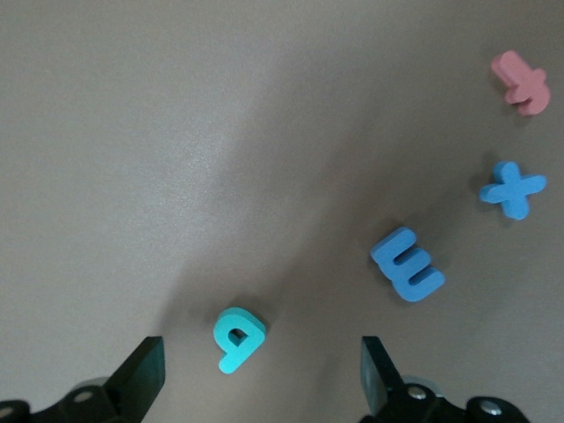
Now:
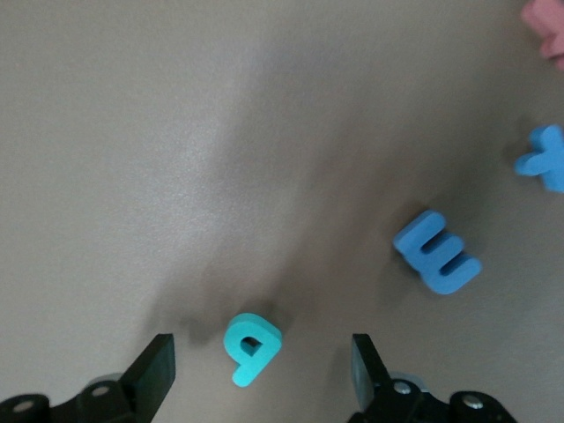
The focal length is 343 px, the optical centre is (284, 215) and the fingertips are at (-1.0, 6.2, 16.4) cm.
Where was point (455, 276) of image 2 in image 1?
[421, 286]
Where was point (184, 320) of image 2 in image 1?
[178, 310]
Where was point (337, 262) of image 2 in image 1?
[320, 266]
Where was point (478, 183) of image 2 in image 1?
[447, 206]
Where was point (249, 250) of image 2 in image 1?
[242, 251]
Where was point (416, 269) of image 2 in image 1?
[388, 278]
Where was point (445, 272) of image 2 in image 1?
[413, 282]
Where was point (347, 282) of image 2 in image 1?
[328, 285]
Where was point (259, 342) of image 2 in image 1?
[245, 334]
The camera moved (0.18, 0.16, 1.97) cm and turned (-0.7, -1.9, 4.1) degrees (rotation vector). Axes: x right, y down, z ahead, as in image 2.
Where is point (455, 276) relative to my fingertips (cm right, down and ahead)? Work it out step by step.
In image 1: (421, 286)
Lens distortion: small
Without the rotation = (421, 286) rotated by (0.7, 1.9, -4.1) degrees = (439, 272)
Shift in x = 439 - 455 = -16 px
Pixels from centre = 439 - 284 = 155 px
Depth = (focal length × move right - pixels from centre × move ahead) / shift = (343 × 0.18 - 155 × 1.97) / (-16) = (61.74 - 305.35) / (-16) = -243.61 / (-16) = 15.2 cm
Right of the camera = (x - centre x) × depth / focal length = (455 - 284) × 15.2 / 343 = 7.6 cm
Down from the camera = (y - centre y) × depth / focal length = (276 - 215) × 15.2 / 343 = 2.7 cm
Offset = (right, down, depth) - fingertips = (7.6, 2.7, 15.2) - (-1.0, 6.2, 16.4) = (8.6, -3.5, -1.2) cm
If I closed now, would that point be between the fingertips? no
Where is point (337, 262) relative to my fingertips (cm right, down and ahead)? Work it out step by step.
In image 1: (320, 266)
Lens distortion: small
Without the rotation = (320, 266) rotated by (0.7, 1.9, -4.1) degrees = (335, 259)
Shift in y = 259 - 262 = -3 px, too small to triangulate
Estimated depth ≈ 16.1 cm
Right of the camera = (x - centre x) × depth / focal length = (337 - 284) × 16.1 / 343 = 2.5 cm
Down from the camera = (y - centre y) × depth / focal length = (262 - 215) × 16.1 / 343 = 2.2 cm
Offset = (right, down, depth) - fingertips = (2.5, 2.2, 16.1) - (-1.0, 6.2, 16.4) = (3.5, -4.0, -0.3) cm
If I closed now, would that point be between the fingertips? no
